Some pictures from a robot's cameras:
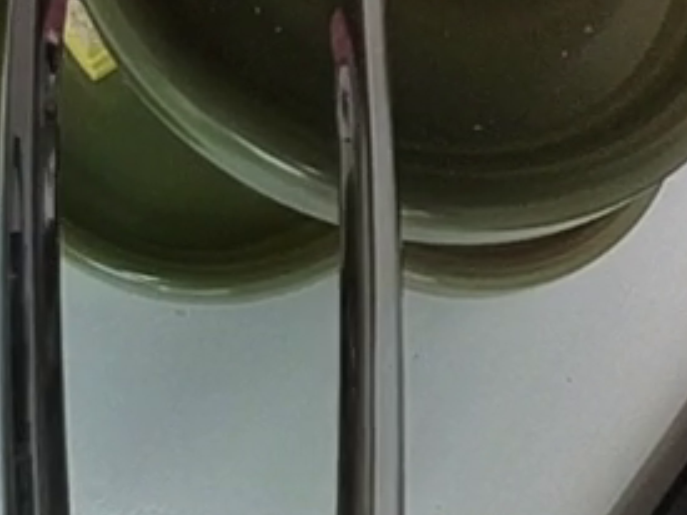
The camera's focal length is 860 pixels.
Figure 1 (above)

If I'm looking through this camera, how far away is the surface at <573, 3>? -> about 0.160 meters
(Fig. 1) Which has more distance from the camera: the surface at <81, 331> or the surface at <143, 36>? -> the surface at <81, 331>
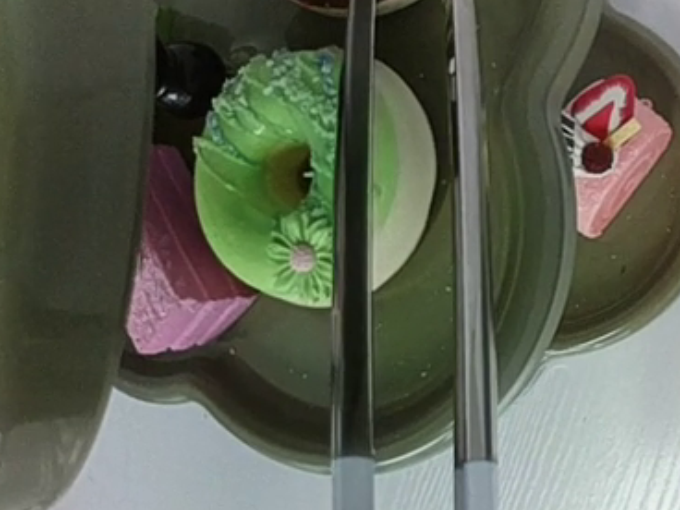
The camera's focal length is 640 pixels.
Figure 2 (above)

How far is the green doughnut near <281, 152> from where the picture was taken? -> about 0.156 meters
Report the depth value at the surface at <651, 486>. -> about 0.246 meters
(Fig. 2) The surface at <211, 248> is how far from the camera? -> about 0.183 meters
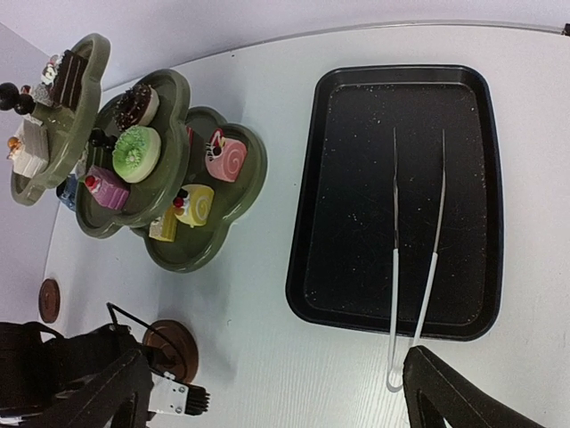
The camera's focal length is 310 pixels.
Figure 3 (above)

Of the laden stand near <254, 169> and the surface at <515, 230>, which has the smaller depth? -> the surface at <515, 230>
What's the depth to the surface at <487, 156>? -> about 0.306 meters
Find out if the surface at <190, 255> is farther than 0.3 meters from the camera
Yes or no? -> yes
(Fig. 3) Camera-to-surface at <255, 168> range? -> about 0.426 meters
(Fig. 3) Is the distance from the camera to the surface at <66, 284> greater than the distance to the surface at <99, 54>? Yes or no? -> yes
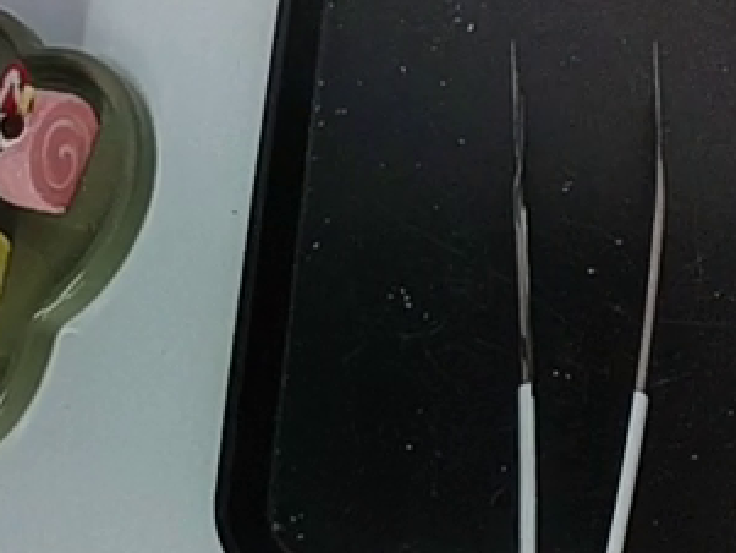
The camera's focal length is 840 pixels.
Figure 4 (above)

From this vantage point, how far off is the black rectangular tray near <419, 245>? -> about 0.362 meters
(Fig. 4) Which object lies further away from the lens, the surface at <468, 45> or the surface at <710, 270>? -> the surface at <468, 45>
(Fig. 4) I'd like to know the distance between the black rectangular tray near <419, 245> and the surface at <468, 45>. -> about 0.102 meters
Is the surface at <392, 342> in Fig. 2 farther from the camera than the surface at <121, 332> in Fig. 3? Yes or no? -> no
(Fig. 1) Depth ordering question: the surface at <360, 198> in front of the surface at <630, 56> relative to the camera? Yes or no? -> yes
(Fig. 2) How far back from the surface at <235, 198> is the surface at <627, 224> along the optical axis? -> about 0.091 meters
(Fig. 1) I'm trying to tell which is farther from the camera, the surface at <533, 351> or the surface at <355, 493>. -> the surface at <533, 351>
